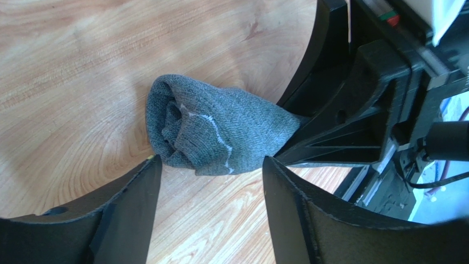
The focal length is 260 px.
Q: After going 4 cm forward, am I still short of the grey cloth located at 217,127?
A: No.
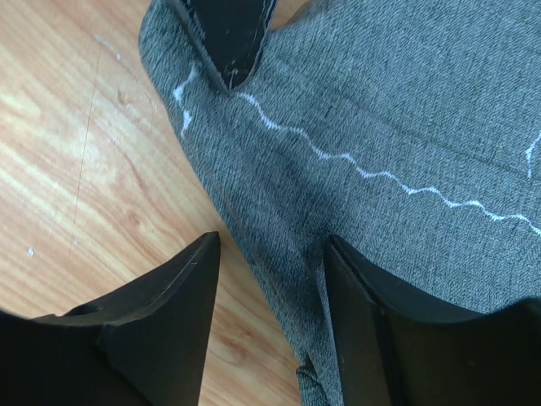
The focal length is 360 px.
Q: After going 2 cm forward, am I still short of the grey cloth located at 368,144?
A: Yes.
